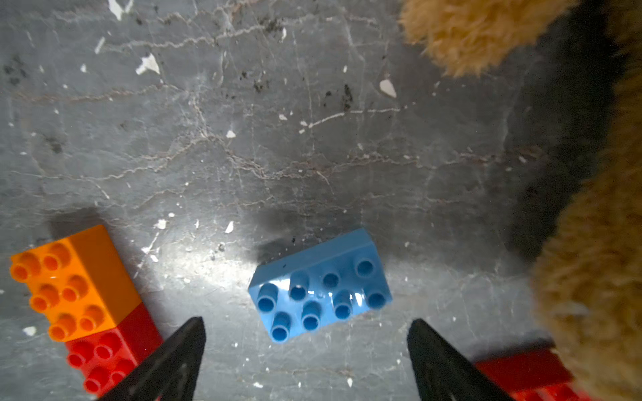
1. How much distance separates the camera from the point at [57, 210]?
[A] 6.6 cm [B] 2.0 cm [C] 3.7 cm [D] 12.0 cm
[D] 12.0 cm
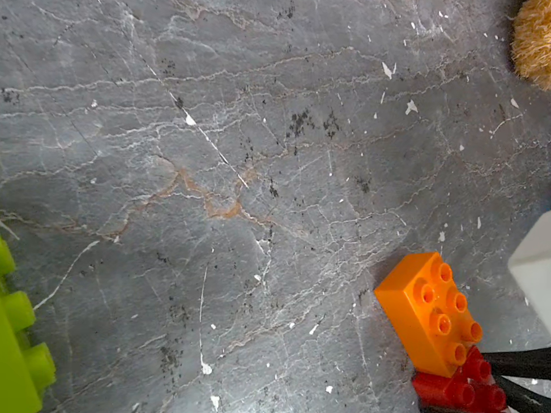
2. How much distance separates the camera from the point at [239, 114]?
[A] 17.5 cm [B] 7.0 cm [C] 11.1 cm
[A] 17.5 cm
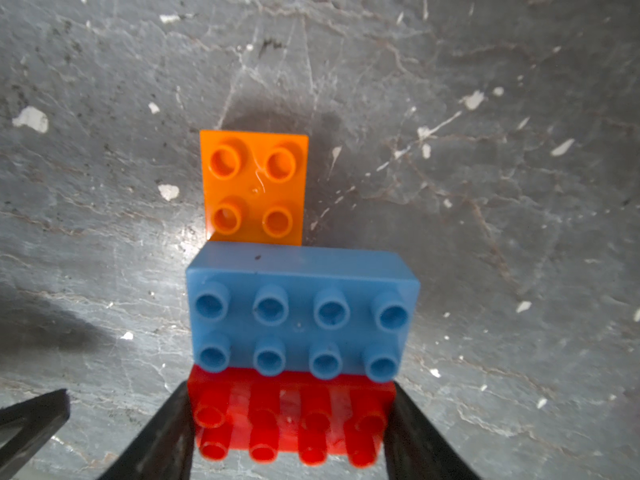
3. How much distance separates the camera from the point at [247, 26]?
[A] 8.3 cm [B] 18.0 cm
[A] 8.3 cm
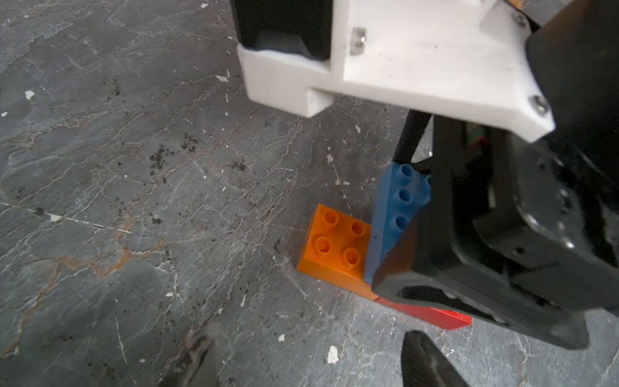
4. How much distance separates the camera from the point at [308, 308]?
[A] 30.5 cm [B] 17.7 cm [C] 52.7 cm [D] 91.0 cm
[B] 17.7 cm
